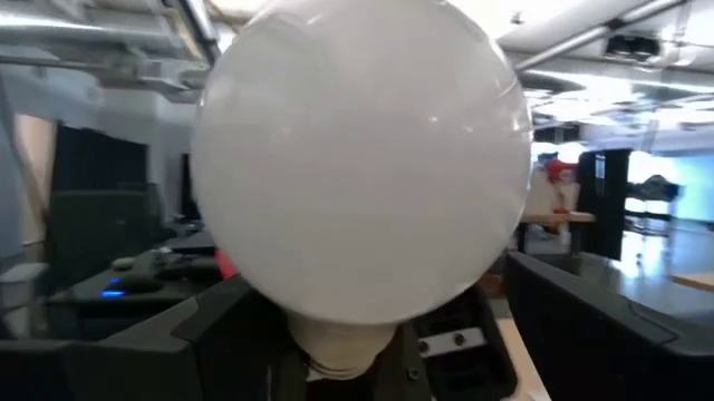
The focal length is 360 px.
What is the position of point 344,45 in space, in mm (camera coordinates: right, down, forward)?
(-3, -28, 63)

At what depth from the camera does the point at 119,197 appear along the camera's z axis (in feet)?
6.55

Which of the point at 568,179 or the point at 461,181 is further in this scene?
the point at 568,179

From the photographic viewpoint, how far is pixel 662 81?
4.55 m

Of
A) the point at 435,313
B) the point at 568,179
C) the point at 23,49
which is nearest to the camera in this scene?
the point at 435,313

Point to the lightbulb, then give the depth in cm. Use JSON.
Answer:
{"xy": [359, 167], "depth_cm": 6.2}

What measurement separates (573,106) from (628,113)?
702 mm

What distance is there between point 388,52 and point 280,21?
20 mm

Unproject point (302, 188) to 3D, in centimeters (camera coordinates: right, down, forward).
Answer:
(-1.0, -0.2, 6.2)

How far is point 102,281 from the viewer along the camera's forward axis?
0.94 metres

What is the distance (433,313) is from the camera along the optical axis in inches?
8.35

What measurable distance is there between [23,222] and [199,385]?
500.7 cm

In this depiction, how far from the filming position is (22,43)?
11.984ft

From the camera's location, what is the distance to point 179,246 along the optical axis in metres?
0.99

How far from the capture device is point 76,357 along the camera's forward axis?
38mm

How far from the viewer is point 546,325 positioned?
0.280 ft

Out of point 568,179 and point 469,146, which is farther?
point 568,179

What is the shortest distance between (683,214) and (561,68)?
247.7cm
